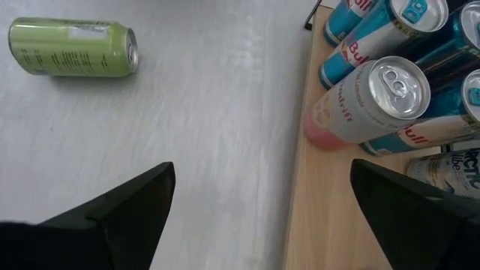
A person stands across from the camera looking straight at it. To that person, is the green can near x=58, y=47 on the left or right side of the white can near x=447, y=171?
right
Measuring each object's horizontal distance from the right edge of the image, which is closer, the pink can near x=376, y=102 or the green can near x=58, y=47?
the pink can
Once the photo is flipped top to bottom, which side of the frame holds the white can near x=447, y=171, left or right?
right
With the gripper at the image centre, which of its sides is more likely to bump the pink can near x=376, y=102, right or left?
right
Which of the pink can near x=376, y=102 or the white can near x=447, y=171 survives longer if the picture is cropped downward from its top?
the white can
